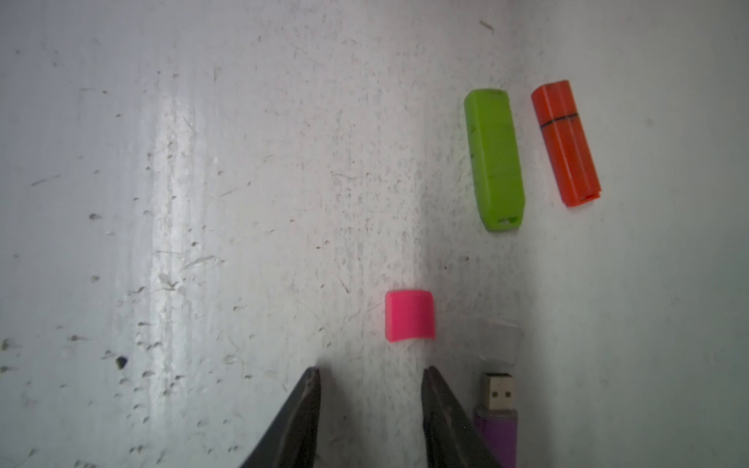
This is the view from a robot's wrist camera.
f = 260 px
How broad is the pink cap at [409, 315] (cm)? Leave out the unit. 1.9
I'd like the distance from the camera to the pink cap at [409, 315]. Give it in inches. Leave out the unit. 4.0
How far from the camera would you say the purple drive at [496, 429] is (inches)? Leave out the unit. 4.1
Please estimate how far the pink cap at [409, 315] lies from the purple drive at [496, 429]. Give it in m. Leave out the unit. 0.056
